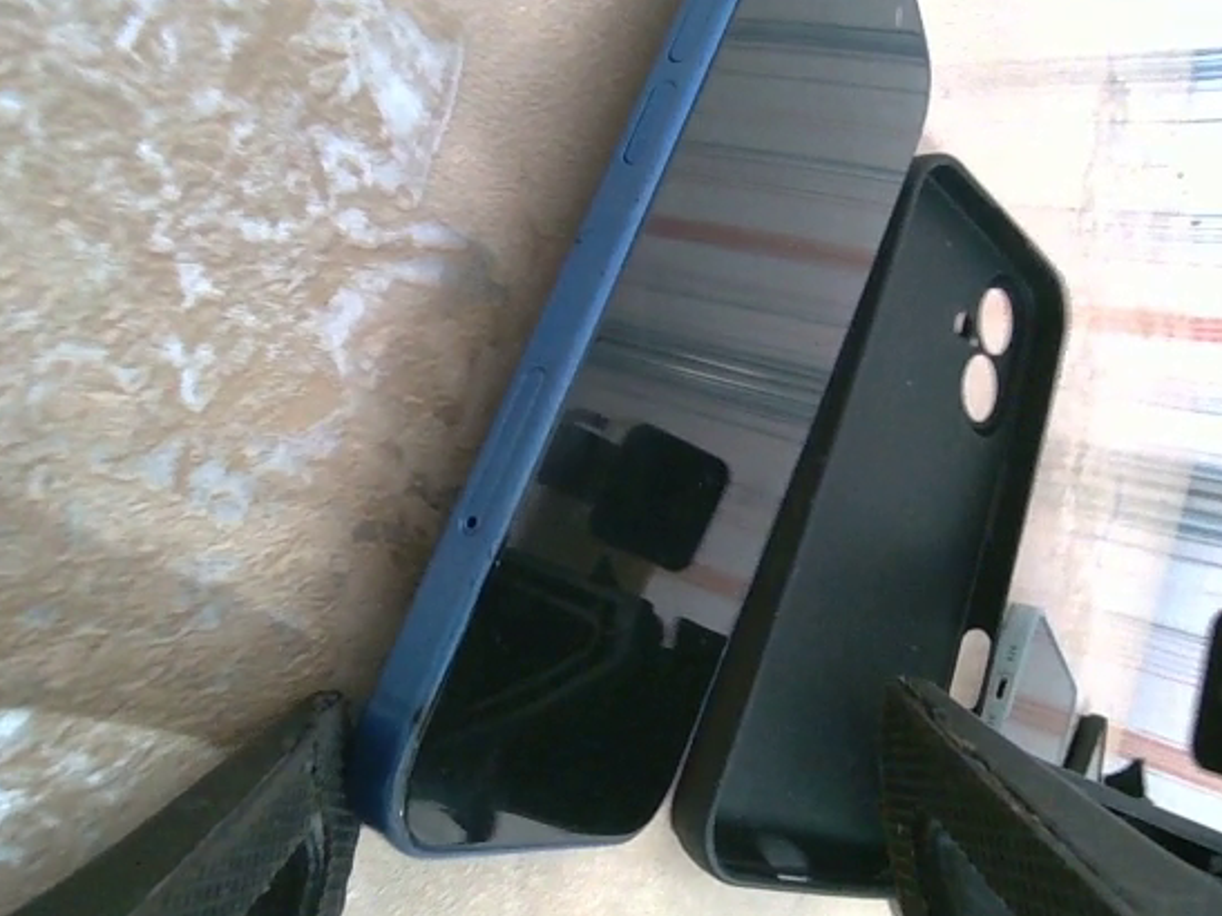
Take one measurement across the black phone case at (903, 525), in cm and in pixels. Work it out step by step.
True span ≈ 16.8 cm
Edges: (767, 885), (1017, 229)
Span in pixels = √((1017 - 767)² + (885 - 229)²) = 702 px
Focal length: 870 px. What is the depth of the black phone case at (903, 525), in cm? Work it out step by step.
Depth = focal length × true span / span in pixels = 870 × 16.8 / 702 = 20.8 cm
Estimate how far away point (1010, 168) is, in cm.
24.5
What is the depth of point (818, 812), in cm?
19.4
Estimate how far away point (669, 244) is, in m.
0.114
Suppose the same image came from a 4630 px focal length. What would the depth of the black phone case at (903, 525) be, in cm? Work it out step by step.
Depth = focal length × true span / span in pixels = 4630 × 16.8 / 702 = 110.8 cm
